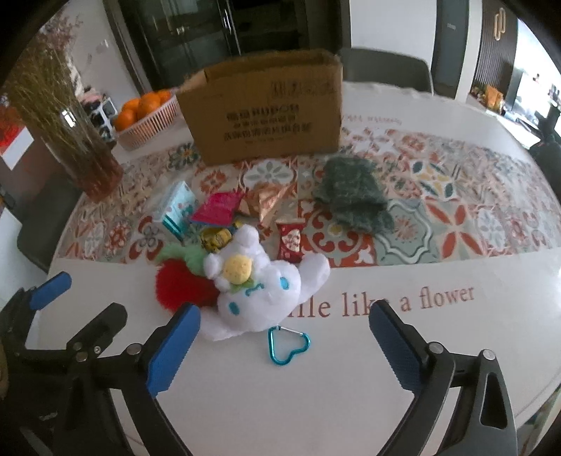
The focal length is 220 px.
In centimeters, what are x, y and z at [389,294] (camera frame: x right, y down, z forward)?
(11.6, 5.8, 21.3)

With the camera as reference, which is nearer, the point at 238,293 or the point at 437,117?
the point at 238,293

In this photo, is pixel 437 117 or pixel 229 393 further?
pixel 437 117

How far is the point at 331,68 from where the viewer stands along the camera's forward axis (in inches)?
7.94

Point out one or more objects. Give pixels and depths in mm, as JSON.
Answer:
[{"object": "small red snack packet", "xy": [290, 242], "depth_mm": 239}, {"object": "blue heart-shaped clip", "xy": [287, 346], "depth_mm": 202}, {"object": "dark green knitted cloth", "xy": [351, 195], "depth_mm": 246}, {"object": "bench", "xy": [351, 403], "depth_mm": 163}]

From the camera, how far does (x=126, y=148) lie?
477mm

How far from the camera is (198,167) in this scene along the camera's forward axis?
14.24 inches

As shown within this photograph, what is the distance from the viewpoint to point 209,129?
28.4 centimetres

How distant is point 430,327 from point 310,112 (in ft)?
1.025

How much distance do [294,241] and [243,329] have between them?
108mm

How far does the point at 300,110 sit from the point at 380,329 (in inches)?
11.09

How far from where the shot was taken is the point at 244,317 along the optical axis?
180 millimetres

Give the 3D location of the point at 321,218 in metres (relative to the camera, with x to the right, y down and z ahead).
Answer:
(0.048, -0.030, 0.272)

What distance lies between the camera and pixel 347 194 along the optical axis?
0.816 feet

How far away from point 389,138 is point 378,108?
0.135 metres

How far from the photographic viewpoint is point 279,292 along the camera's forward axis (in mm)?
182

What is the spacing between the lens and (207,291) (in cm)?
20.1

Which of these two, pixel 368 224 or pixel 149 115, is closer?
pixel 368 224
